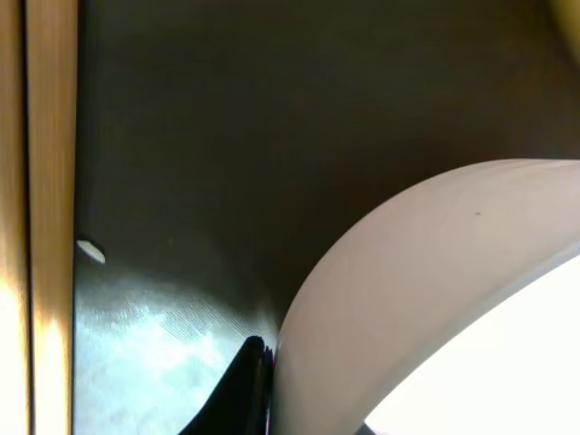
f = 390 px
Which lies at a shorter distance from the camera: pixel (155, 410) or pixel (137, 169)?
pixel (137, 169)
Which lies at a shorter distance from the camera: pixel (116, 18) or pixel (355, 189)?
pixel (116, 18)
Camera-to-pixel (394, 215) range in centimetres? Digits only.
7.9
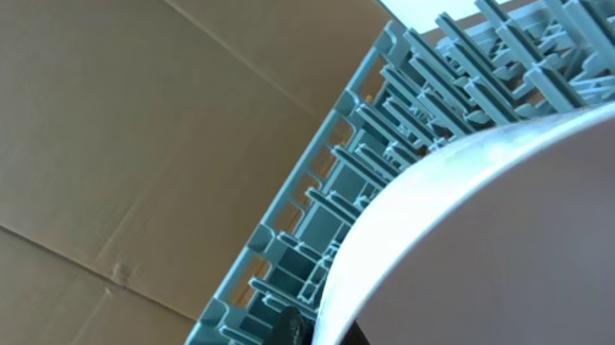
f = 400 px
Which lies at a shorter distance from the camera: pixel (32, 297) or pixel (290, 208)?
pixel (290, 208)
Camera-to-pixel (249, 104) range in centimetres? Digits only.
61.0
